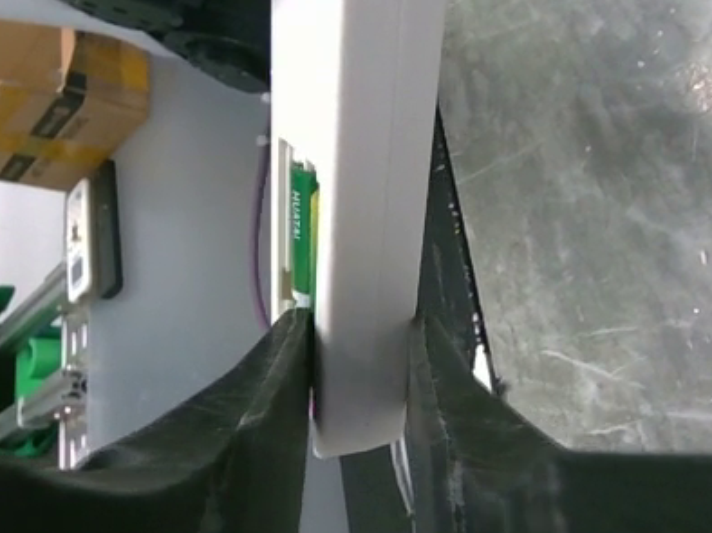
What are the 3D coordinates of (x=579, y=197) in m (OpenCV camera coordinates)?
(0.105, -0.032, 0.330)

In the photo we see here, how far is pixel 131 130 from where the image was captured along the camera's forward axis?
0.736 m

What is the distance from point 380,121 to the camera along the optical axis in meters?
0.119

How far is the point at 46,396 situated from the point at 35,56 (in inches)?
14.46

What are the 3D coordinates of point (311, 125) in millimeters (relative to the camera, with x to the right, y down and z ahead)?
(-8, -26, 128)

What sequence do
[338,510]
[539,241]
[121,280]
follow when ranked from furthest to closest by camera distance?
[121,280] → [338,510] → [539,241]

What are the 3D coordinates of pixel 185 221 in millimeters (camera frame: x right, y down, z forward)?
(-148, -40, 624)

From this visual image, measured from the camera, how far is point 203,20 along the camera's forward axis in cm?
34.3

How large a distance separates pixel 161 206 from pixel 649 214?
477mm

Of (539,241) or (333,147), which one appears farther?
(539,241)

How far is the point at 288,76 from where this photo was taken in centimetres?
13.7

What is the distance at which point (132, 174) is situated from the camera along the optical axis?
0.727m

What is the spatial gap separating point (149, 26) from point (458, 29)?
177mm

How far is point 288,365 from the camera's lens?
11.2 cm

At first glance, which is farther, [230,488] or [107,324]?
[107,324]

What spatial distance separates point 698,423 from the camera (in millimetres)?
275

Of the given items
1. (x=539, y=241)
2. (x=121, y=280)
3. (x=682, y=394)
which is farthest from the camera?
(x=121, y=280)

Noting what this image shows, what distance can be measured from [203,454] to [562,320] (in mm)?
276

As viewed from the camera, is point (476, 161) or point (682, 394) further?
point (476, 161)

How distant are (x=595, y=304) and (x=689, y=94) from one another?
0.326 feet

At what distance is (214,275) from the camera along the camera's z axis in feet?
1.872

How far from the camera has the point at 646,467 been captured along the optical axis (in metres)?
0.033
